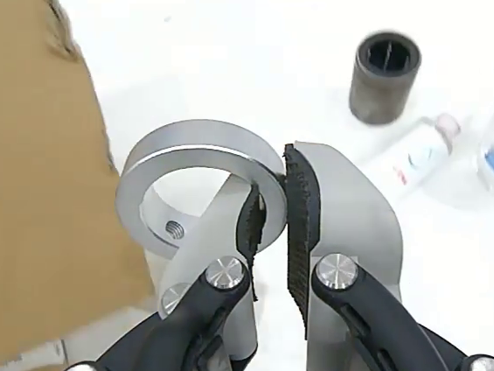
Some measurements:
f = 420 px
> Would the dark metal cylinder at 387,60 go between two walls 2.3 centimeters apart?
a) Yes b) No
b
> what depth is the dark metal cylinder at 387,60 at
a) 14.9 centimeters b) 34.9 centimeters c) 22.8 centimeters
b
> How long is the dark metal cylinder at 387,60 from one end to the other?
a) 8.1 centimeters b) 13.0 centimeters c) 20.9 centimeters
a
